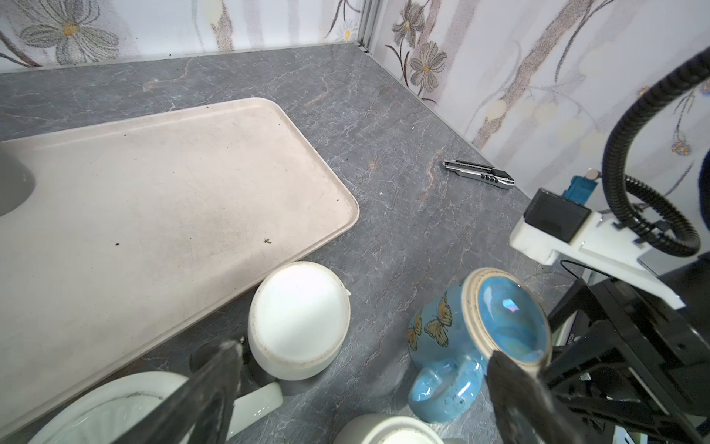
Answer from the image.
Question: Which lateral direction should the end effector move to get clear of the beige tray at (176, 202)?
A) right B) left
Answer: A

Question: Quick one: down or up in the image to get the gripper clear of the white mug at (375, 427)?
A) down B) up
Answer: B

Question: Is the white mug at (375, 427) at a larger or smaller distance from the camera than the beige tray at (176, 202)? Choose farther or closer.
A) farther B) closer
Answer: B

Question: Toward the white mug at (375, 427): must the beige tray at (176, 202) shift left or right in the frame?
A) right B) left
Answer: A

Question: Tell me whether the white mug at (375, 427) needs to go down or up in the image to reach the beige tray at (176, 202).
A) up B) down
Answer: A

